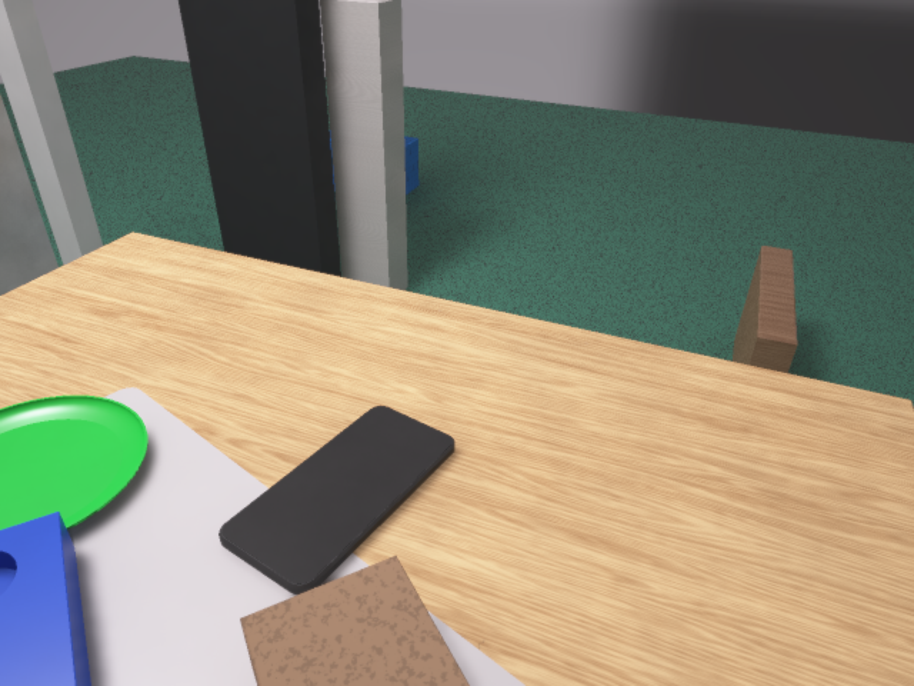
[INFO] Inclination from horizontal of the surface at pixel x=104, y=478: 1 deg
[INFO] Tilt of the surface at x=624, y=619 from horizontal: 0 deg
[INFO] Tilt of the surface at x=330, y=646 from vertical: 90 deg
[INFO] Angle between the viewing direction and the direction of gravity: 57 deg
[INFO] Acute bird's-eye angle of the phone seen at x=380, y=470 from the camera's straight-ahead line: 33 deg
